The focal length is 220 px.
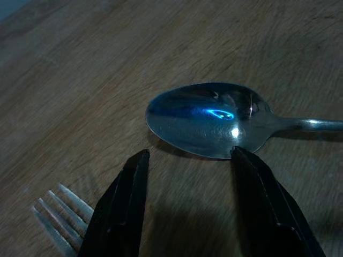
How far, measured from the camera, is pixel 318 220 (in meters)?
0.092

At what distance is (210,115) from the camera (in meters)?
0.108

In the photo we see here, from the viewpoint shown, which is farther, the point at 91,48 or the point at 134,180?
the point at 91,48

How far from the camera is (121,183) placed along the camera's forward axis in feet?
0.270

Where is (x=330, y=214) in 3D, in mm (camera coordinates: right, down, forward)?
(67, 37, 92)

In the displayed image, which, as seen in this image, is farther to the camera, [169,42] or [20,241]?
[169,42]

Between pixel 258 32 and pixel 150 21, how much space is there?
101mm

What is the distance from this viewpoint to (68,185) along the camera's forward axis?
5.03 inches

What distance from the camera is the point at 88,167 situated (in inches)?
5.21

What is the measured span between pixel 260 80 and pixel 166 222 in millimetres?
104

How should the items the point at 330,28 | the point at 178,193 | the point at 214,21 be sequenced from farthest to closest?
the point at 214,21
the point at 330,28
the point at 178,193

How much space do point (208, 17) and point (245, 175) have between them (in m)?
0.155

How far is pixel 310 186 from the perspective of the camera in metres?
0.099

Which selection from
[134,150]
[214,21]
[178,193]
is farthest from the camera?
[214,21]

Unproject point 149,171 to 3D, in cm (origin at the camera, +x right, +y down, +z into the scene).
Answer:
(-1.3, 2.4, 12.2)

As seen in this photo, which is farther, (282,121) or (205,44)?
(205,44)

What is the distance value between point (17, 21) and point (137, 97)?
0.784 ft

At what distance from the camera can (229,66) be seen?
15.3 centimetres

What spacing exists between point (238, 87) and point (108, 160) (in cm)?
8.5

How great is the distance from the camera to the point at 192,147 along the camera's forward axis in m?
0.111

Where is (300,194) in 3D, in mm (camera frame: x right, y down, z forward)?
(58, 30, 99)

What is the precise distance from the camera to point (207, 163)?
0.384 feet

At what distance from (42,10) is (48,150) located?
0.756 ft
